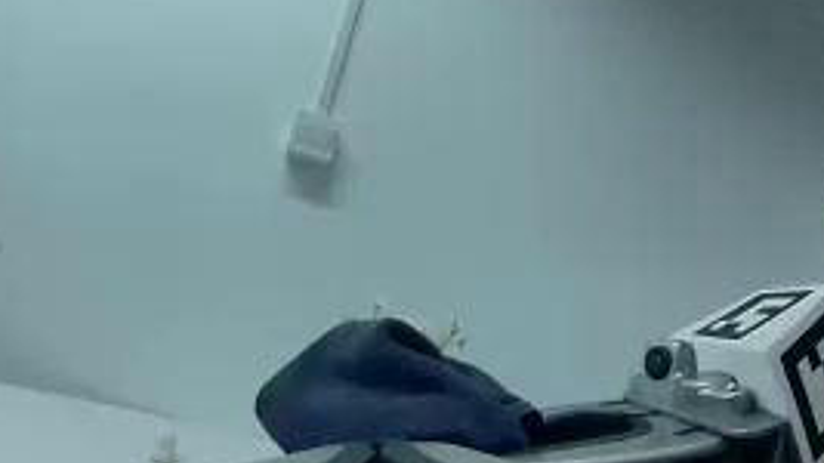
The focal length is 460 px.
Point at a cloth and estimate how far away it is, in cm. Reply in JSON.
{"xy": [365, 378], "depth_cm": 19.7}
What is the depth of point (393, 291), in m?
0.922
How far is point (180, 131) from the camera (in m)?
0.831
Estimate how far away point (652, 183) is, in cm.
112.5
